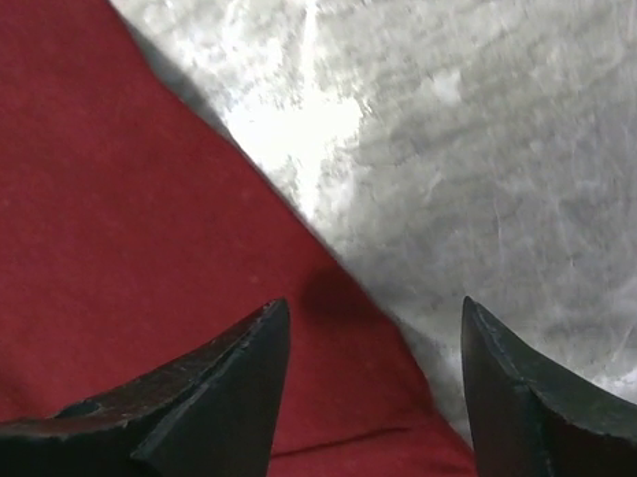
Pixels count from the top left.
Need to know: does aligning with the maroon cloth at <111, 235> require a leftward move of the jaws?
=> Yes.
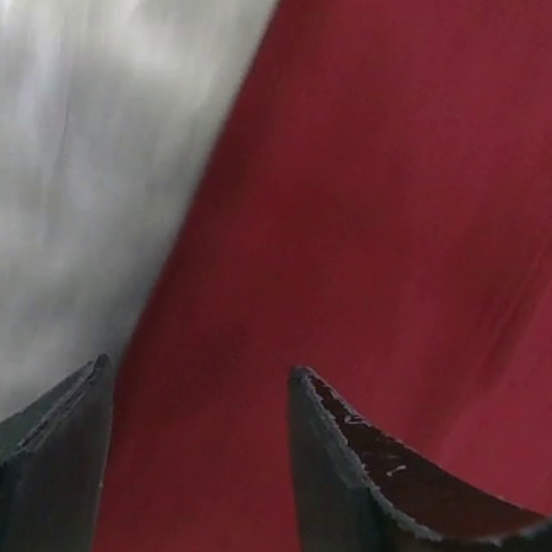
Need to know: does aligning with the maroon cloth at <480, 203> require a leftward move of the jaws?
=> No.
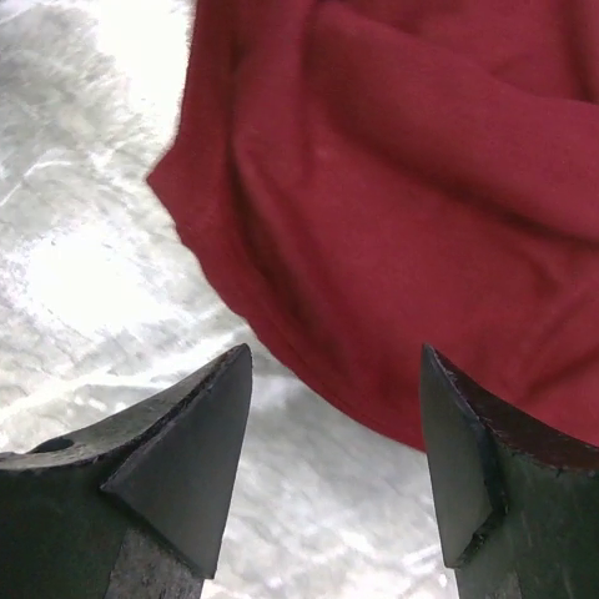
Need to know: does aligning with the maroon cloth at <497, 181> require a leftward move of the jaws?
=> No.
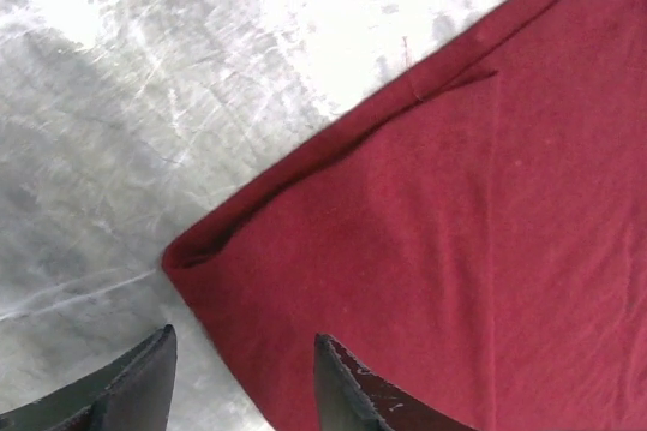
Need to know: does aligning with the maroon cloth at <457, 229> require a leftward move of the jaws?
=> No.
